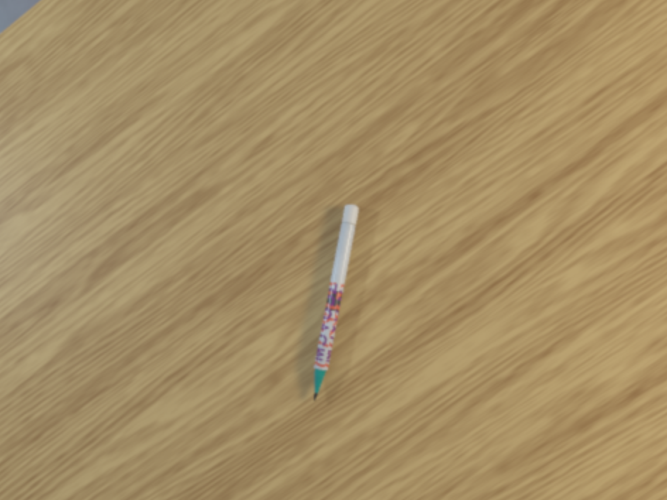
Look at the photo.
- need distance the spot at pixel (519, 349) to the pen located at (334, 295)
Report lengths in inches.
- The distance is about 4.0 in.
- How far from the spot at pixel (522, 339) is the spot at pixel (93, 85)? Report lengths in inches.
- The distance is about 11.7 in.
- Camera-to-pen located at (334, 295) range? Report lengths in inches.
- About 12.8 in.
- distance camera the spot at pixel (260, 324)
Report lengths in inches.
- 13.3 in.
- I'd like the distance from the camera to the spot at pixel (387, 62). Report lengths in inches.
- I'd say 13.7 in.
